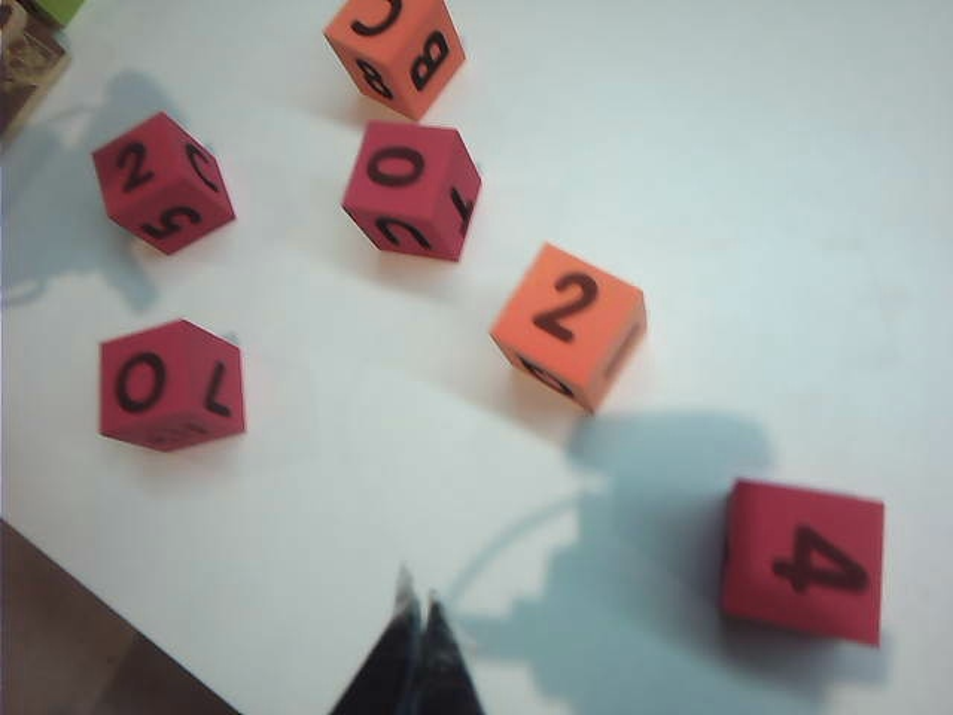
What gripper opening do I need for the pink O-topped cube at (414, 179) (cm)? About 6.7 centimeters.
